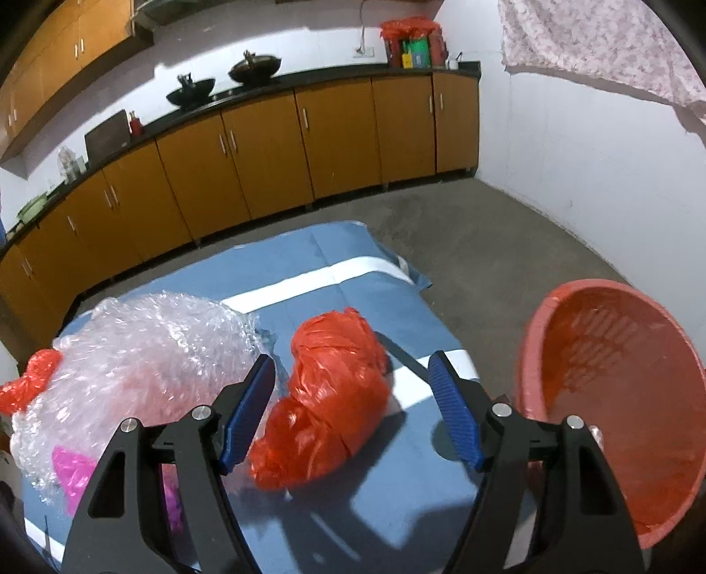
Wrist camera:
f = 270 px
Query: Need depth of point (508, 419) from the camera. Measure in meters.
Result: 0.063 m
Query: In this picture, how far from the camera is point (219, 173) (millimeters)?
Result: 1206 mm
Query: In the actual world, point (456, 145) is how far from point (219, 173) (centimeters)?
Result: 143.5 cm
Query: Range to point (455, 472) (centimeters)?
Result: 11.6 cm
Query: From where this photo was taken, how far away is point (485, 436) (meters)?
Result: 0.062 m
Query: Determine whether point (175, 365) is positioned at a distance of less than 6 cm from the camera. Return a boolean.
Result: false
